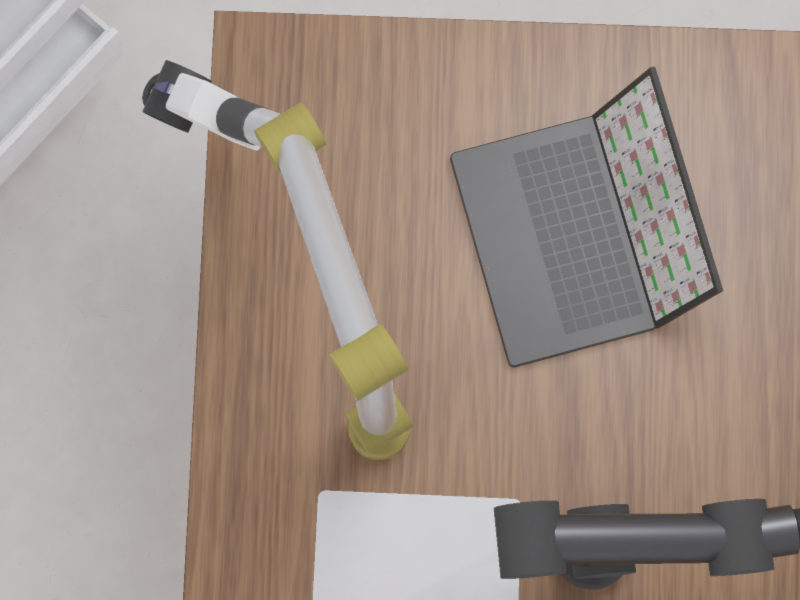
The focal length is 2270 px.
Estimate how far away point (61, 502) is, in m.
3.816
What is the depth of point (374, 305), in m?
3.126
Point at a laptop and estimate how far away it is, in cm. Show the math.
Pixel: (587, 227)
Edges: (554, 126), (619, 338)
Span in pixels = sqrt((619 - 554)^2 + (338 - 126)^2) = 222 px
Actual span ≈ 30.9 cm
Distance = focal length * actual span / span in pixels = 2270 * 30.9 / 222 = 316.0 cm
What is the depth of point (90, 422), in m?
3.841
